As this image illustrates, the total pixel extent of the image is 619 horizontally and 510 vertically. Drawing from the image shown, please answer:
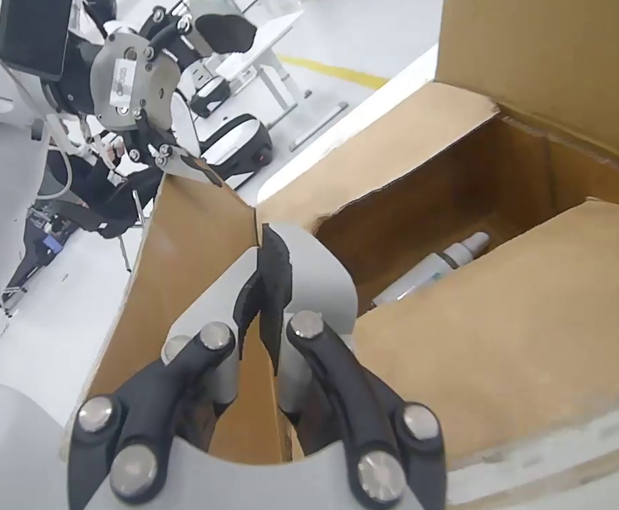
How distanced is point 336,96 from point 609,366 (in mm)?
2539

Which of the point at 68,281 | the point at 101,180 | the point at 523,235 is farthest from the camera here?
the point at 68,281

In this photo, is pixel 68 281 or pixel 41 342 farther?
pixel 68 281

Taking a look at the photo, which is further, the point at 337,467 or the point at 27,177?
the point at 27,177

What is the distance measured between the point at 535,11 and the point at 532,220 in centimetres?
18.1

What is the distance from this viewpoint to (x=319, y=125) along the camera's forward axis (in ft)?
7.321

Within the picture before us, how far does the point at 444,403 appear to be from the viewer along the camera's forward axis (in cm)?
16.2

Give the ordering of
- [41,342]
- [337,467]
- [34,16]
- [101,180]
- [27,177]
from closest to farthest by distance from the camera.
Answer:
[337,467], [34,16], [27,177], [101,180], [41,342]

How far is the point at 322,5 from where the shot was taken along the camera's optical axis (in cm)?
455.4

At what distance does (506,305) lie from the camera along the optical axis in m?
0.186

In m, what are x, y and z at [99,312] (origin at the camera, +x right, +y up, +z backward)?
(-1.689, -0.462, -2.422)

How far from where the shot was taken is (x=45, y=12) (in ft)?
0.487

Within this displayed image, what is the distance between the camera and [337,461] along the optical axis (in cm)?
6.5

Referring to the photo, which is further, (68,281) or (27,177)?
(68,281)

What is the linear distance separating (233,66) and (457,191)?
81.38 inches

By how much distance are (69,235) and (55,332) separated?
236.7cm

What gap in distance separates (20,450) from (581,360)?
45.6 cm

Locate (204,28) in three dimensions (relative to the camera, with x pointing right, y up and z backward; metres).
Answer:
(-0.078, 0.170, -0.230)

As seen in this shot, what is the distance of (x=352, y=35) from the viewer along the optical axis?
9.797ft

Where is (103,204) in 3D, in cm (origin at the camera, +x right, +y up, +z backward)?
(-126.7, 30.9, -185.2)

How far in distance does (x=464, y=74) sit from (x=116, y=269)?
10.349ft

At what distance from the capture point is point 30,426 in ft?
1.002

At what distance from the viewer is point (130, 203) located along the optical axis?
196.3cm
